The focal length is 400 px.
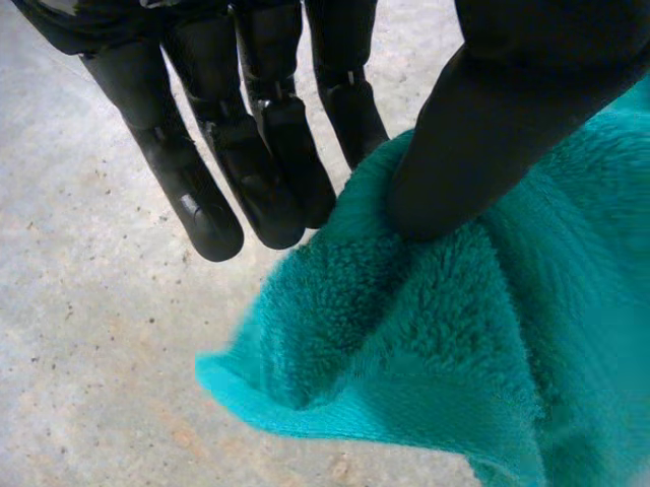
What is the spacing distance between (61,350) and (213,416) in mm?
265

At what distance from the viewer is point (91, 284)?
0.624m

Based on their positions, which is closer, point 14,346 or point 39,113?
point 14,346

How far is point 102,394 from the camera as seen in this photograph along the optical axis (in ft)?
1.805

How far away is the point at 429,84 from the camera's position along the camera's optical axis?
68.1 centimetres

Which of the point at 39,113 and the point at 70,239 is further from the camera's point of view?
the point at 39,113

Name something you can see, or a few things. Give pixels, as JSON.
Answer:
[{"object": "towel", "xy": [457, 344]}]

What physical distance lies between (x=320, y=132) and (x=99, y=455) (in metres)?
0.574

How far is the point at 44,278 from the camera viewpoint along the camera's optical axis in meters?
0.643

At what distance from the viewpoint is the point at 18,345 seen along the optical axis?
1.971ft

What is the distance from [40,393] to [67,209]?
308 mm

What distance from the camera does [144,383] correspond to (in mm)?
548

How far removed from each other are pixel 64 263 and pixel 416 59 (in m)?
0.698

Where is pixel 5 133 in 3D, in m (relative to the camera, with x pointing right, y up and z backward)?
(-0.648, 0.230, -0.800)

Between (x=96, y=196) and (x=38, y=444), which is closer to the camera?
(x=38, y=444)

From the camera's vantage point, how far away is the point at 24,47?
0.912 meters

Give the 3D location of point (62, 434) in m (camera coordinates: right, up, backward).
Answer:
(-0.357, -0.255, -0.536)

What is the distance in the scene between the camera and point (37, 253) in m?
0.666
